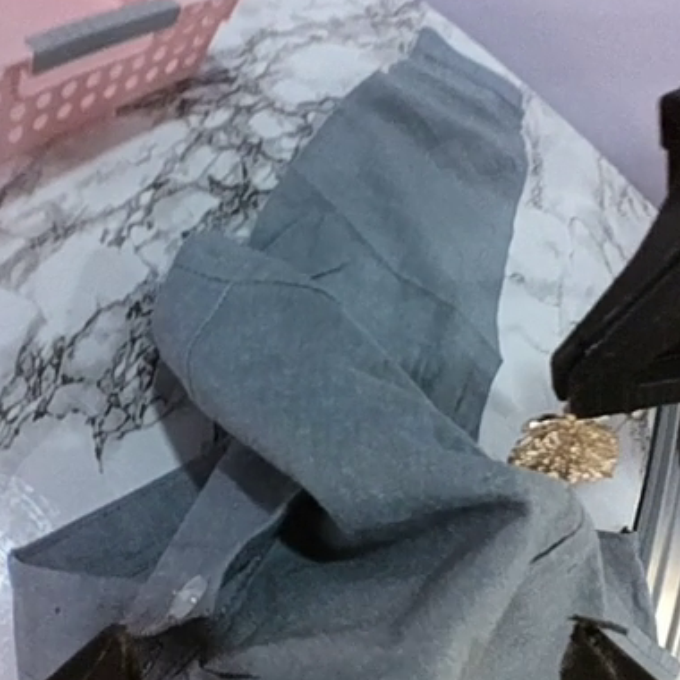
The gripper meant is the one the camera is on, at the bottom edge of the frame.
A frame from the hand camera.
For the fingers to line up with the gold brooch near <566, 446>, the hand should shift 5cm to the right.
Along where the gripper points, the separation between its tips and the gold brooch near <566, 446> is 6cm.
